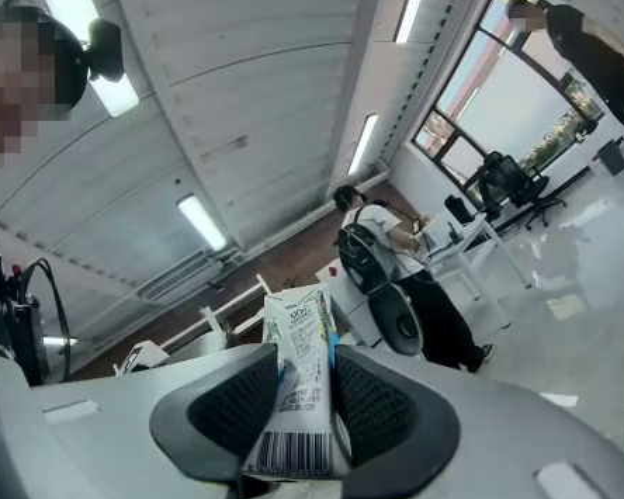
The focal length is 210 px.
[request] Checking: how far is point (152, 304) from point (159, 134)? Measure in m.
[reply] Looks like 2.985 meters.
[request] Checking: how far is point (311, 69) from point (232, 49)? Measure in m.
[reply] Looks like 0.861 meters.
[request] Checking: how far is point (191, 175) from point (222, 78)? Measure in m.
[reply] Looks like 1.026 meters.
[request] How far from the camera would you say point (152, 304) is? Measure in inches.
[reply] Estimated at 122.8 inches.
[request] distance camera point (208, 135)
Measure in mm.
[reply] Somewhere near 1720 millimeters.
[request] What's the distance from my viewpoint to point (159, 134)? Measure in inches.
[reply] It's 54.9 inches away.
